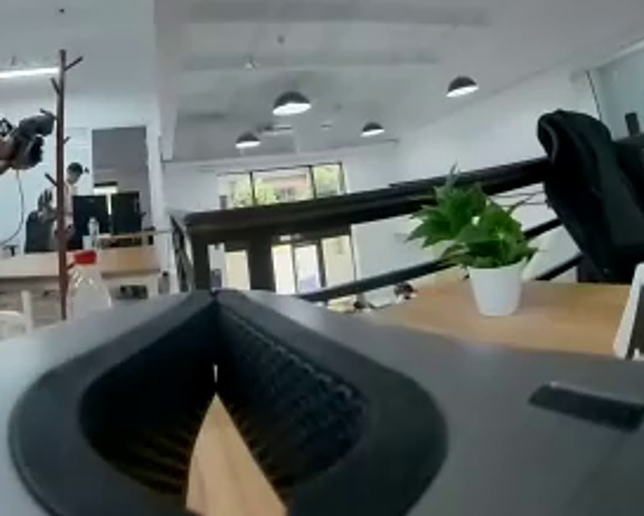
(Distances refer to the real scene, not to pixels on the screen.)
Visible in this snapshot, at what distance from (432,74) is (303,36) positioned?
13.089ft

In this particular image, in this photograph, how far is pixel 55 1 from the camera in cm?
264.8

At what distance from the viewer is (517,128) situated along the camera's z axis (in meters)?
6.693

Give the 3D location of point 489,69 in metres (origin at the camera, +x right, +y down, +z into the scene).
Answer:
(3.796, -3.664, 6.938)

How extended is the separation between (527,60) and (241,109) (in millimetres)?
5968

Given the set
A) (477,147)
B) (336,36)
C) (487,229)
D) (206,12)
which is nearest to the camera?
(487,229)

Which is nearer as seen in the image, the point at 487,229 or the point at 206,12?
the point at 487,229

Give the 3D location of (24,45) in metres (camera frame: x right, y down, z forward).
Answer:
(-4.322, -2.861, 3.364)

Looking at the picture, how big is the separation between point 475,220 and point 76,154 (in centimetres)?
604.1

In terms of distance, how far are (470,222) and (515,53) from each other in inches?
307.62

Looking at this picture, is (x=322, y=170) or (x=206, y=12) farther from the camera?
(x=322, y=170)

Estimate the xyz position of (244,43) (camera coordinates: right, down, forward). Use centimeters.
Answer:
(-110.2, -331.1, 479.6)

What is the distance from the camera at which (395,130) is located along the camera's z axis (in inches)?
328.57

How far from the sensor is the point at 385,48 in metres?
6.089

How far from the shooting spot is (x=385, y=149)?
865.8cm

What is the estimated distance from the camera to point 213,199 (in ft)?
25.120

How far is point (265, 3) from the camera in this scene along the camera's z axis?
3.924 meters

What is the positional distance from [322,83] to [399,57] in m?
1.718

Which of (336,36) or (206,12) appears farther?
(336,36)

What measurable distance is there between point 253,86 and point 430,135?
4286mm

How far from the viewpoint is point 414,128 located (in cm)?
842.6

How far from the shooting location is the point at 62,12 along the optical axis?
9.573 feet

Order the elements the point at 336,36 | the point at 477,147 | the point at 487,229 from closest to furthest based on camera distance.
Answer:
the point at 487,229, the point at 336,36, the point at 477,147
